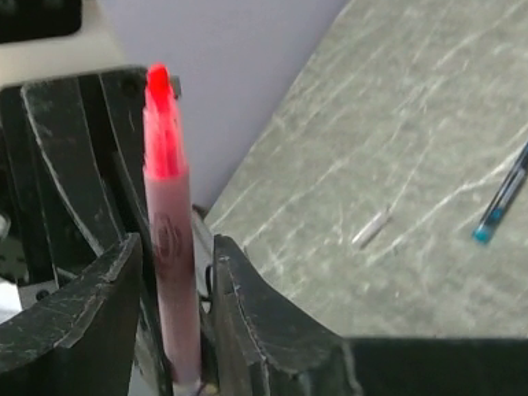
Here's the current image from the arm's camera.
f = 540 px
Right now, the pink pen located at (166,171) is 3.3cm from the gripper tips.
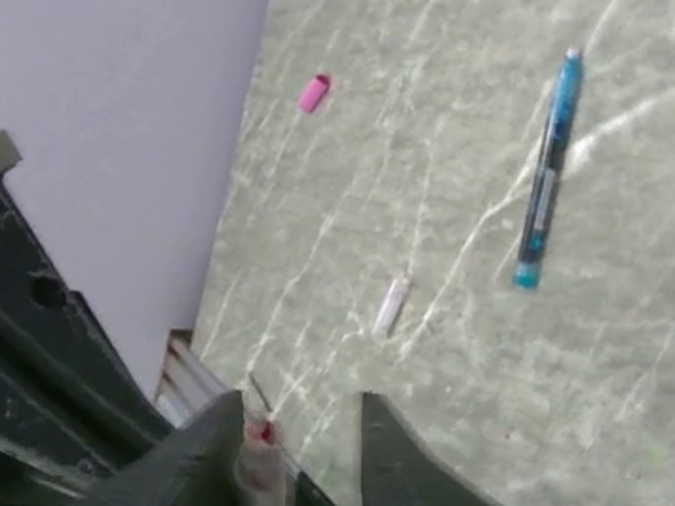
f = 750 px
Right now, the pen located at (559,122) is 27.9cm from the gripper tips.
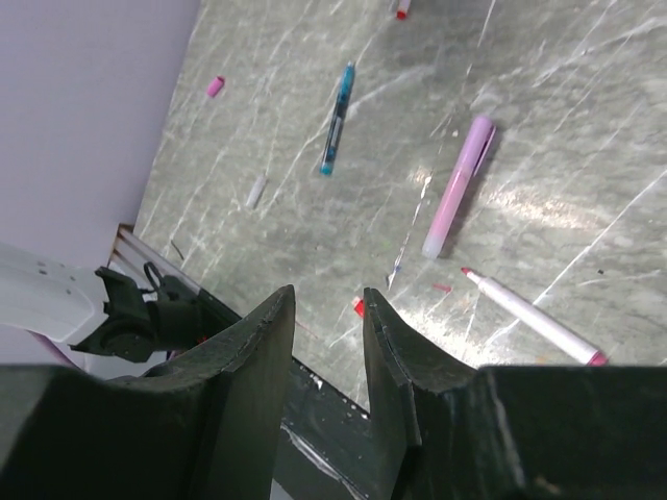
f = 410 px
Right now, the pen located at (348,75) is 33.9cm from the gripper tips.
